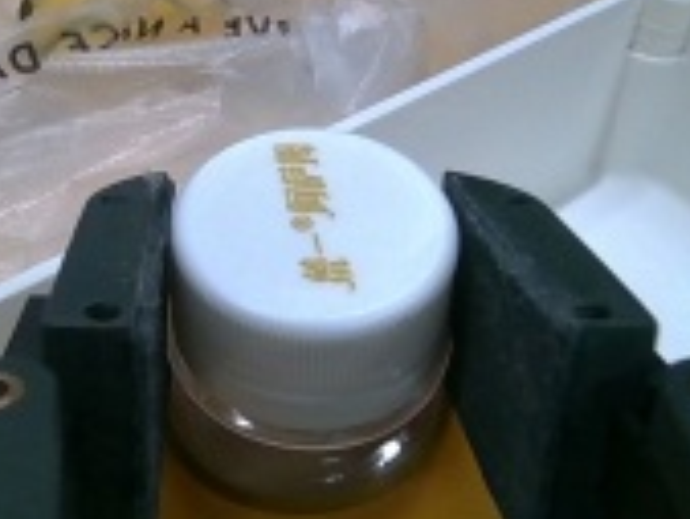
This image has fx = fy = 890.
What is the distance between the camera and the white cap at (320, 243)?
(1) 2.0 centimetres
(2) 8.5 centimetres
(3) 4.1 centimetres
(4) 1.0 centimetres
2
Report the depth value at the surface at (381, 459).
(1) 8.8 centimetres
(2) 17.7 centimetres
1
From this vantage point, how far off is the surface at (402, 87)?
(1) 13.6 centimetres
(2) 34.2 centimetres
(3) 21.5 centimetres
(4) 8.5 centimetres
2
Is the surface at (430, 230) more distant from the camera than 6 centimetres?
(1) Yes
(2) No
1
